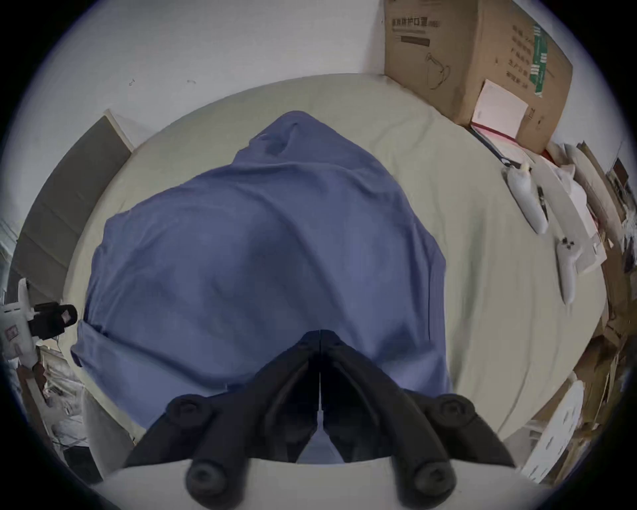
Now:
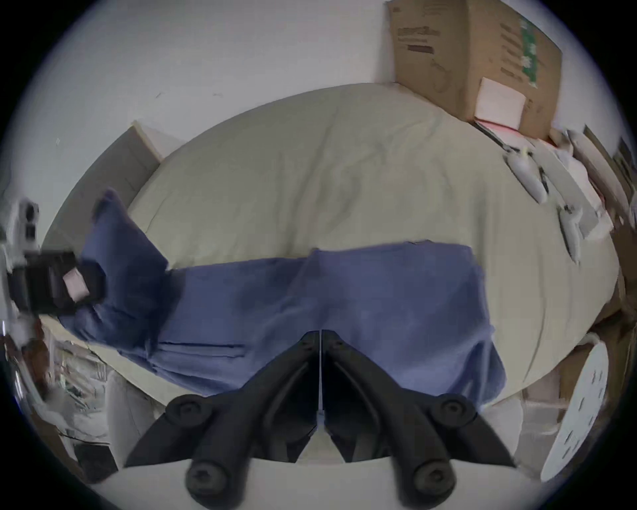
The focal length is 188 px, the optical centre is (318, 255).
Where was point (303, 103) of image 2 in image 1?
[280, 92]
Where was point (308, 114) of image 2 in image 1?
[283, 104]
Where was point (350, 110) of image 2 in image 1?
[331, 101]
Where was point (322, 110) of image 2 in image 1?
[300, 100]
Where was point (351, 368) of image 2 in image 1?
on the gripper
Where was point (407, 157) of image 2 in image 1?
[392, 165]
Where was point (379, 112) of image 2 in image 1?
[363, 106]
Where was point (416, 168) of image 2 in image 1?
[402, 180]
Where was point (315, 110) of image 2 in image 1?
[292, 100]
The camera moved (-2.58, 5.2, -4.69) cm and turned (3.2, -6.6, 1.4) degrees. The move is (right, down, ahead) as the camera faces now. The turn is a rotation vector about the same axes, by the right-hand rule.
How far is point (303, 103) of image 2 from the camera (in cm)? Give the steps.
In image 1: (280, 92)
Lens distortion: too large to triangulate
Depth by eye ≈ 57.3 cm
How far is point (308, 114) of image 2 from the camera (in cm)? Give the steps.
In image 1: (283, 104)
Lens distortion: too large to triangulate
Depth by eye ≈ 47.9 cm
